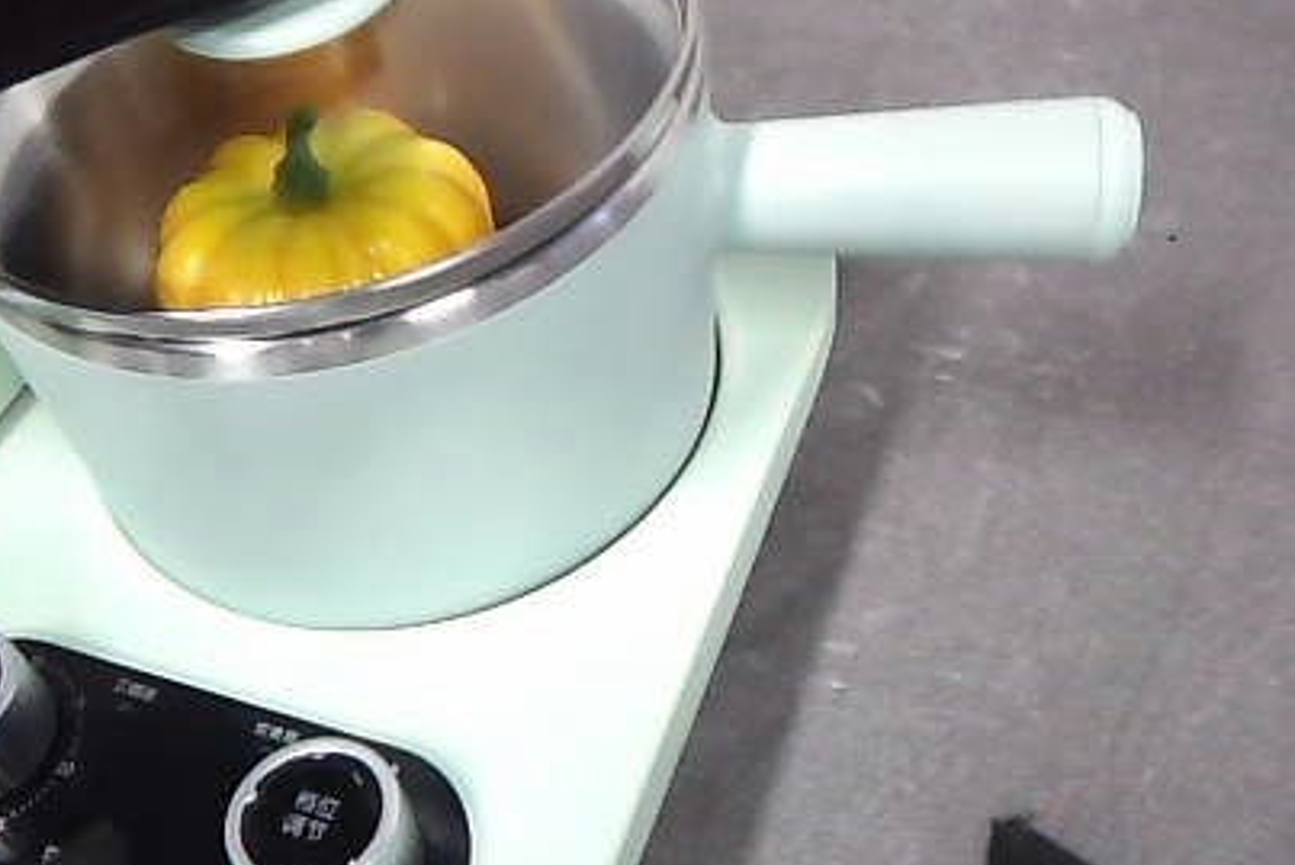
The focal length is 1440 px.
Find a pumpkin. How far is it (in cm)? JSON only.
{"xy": [322, 210], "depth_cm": 31.2}
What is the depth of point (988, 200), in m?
0.286
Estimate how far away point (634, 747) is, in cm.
28.3
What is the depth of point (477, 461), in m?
0.274
